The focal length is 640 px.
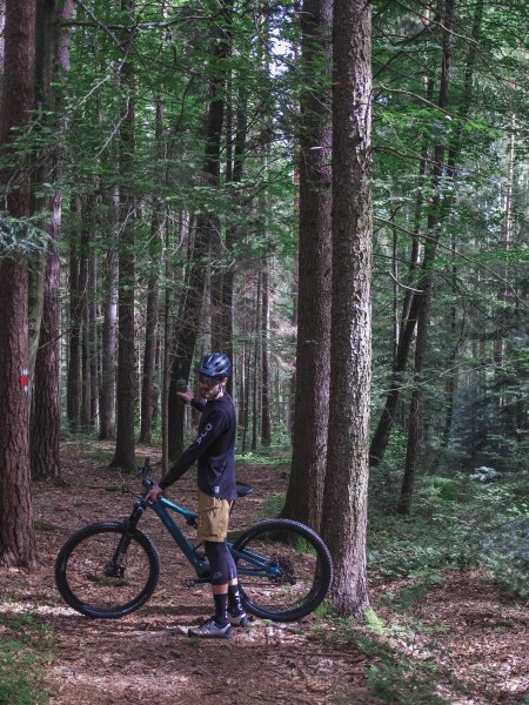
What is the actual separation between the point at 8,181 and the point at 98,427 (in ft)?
67.1

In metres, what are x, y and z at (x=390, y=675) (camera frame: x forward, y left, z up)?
(4.32, -0.86, -2.20)

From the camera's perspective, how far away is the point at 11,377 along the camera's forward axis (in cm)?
595

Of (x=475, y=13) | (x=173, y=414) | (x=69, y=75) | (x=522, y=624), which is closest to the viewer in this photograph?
(x=522, y=624)

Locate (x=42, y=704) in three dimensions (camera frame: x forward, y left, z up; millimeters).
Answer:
(3713, 1295, -2057)

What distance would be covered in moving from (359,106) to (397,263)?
40.8 ft

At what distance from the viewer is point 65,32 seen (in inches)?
348

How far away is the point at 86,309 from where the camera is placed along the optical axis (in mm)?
19266

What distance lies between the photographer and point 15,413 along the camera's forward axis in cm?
596

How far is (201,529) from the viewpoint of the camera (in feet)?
16.1

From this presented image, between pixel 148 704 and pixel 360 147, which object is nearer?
pixel 148 704

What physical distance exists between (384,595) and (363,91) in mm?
5465

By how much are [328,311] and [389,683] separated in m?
4.70

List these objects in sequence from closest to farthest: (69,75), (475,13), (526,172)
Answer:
1. (69,75)
2. (475,13)
3. (526,172)

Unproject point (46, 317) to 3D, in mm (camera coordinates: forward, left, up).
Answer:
(10797, 3705, 589)

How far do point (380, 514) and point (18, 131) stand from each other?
379 inches

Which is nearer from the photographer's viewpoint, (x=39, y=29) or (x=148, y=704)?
(x=148, y=704)

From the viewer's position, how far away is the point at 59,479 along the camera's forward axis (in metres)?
11.1

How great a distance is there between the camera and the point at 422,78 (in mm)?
14234

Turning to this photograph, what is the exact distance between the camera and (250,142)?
8422 millimetres

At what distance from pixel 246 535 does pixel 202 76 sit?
5.03 meters

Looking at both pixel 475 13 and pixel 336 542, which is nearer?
pixel 336 542

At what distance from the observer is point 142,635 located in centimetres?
489
